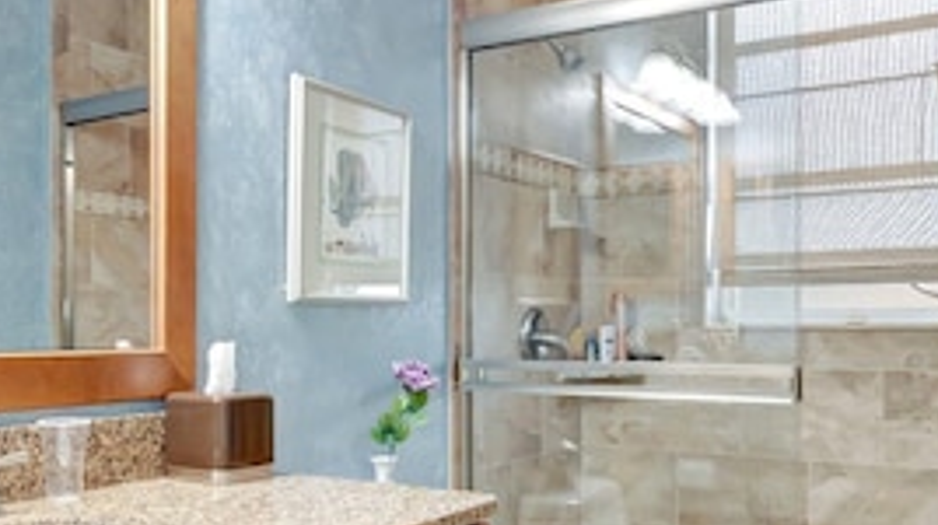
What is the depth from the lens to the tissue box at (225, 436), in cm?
163.9
